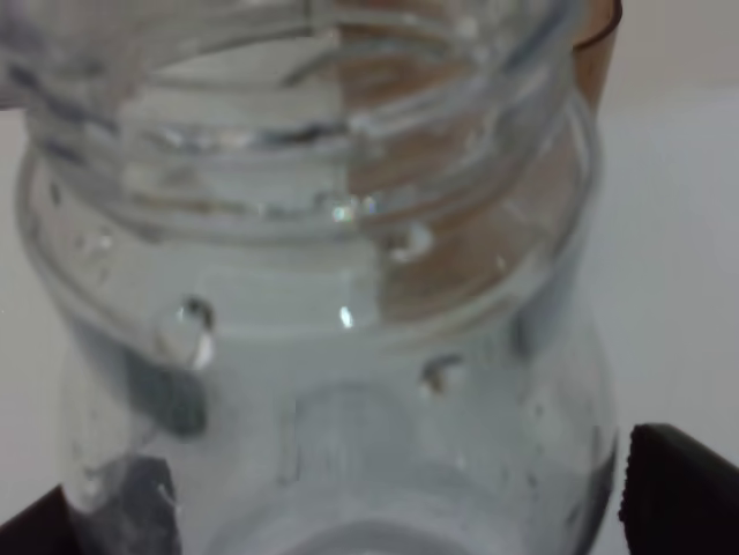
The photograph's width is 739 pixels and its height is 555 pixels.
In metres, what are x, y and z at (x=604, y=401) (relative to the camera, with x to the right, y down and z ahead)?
(0.056, 0.029, 0.172)

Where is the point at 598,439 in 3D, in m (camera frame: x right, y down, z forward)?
(0.053, 0.037, 0.167)

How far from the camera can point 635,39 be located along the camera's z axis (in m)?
0.308

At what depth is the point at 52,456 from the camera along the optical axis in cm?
16.1

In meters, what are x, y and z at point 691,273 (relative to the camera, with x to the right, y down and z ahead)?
(0.089, -0.002, 0.199)

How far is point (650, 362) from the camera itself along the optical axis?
0.176 meters

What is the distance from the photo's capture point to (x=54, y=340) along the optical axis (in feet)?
0.621

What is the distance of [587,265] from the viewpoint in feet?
0.671

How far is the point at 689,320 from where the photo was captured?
0.186 meters

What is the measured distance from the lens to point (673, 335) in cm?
18.3

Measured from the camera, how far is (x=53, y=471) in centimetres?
15.8

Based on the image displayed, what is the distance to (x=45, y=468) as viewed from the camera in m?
0.159
